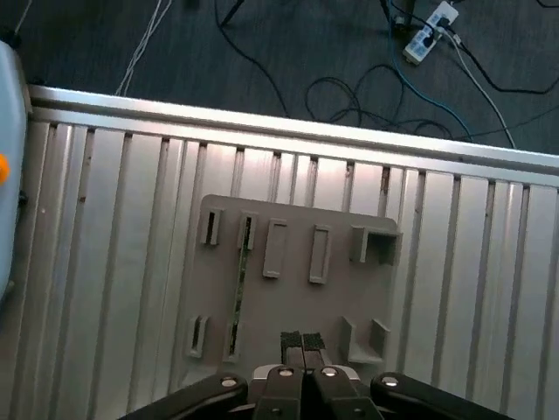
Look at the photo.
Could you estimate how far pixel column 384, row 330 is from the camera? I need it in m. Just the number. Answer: 0.331
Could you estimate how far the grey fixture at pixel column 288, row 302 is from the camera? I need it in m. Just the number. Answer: 0.359
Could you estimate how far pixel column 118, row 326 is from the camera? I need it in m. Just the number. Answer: 0.358
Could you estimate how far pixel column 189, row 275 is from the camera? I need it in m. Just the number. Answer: 0.363
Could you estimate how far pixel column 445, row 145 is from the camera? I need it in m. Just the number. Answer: 0.376
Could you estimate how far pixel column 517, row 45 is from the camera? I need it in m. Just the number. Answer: 1.255
